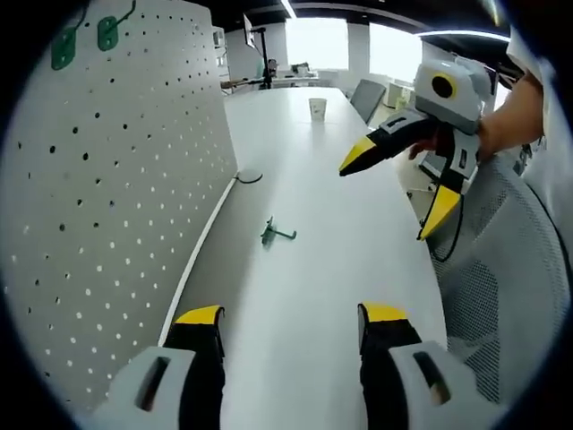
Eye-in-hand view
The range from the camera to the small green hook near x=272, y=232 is 11 inches.
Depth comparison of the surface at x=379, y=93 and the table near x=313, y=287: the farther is the surface at x=379, y=93.
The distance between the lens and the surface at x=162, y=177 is 7 inches.
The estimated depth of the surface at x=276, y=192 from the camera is 14 inches.
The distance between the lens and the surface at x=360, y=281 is 9 inches.
